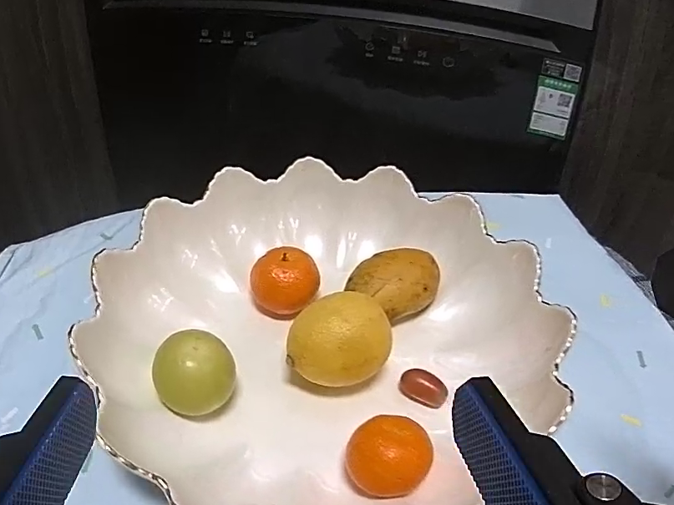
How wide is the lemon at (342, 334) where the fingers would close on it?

5.9 cm.

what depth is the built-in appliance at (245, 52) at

55.2 cm.

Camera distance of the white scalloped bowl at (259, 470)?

25.8 cm.

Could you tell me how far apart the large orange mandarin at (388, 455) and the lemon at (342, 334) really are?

7.3 cm.

